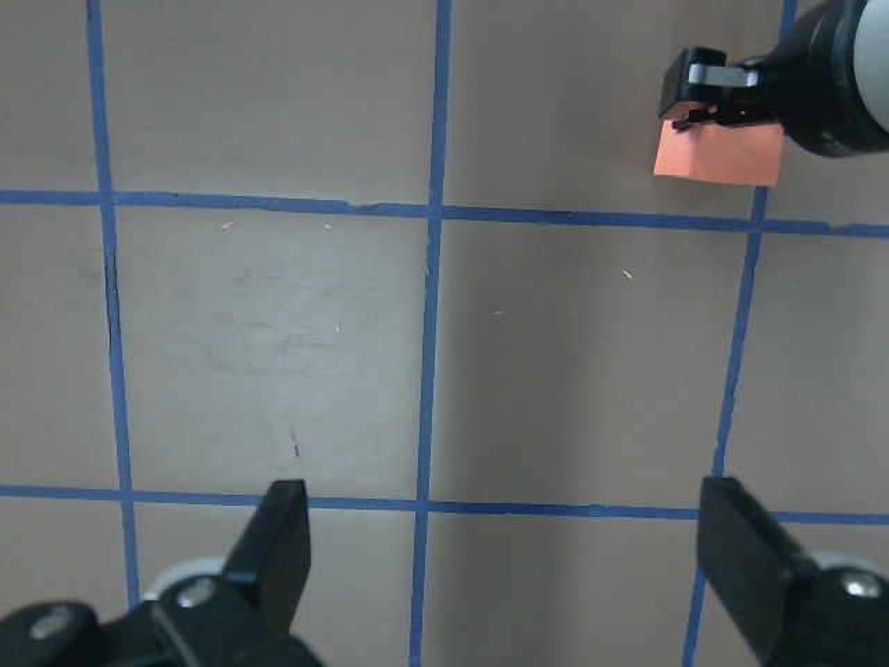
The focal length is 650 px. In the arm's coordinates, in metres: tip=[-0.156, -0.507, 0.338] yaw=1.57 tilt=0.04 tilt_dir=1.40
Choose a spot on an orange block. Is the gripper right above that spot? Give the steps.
Orange block: at (739, 156)
Spot straight below the gripper: (464, 287)
Gap right in the picture ~ 0.176 m
Gap up in the picture ~ 0.091 m
Picture right, in the arm's axes = (cos(yaw), sin(yaw)) = (cos(1.57), sin(1.57)) = (0.001, 1.000)
Picture up, in the arm's axes = (-sin(yaw), cos(yaw)) = (-1.000, 0.001)
Move = gap right * picture right + gap up * picture up = 0.176 * (0.001, 1.000) + 0.091 * (-1.000, 0.001) = (-0.091, 0.176) m
Goal = tip + move = (-0.156, -0.507) + (-0.091, 0.176) = (-0.247, -0.331) m
Distance to move = sqrt((-0.091)**2 + 0.176**2) = 0.198 m
Lined up (within 0.02 m)? 0.198 >= 0.02, so no
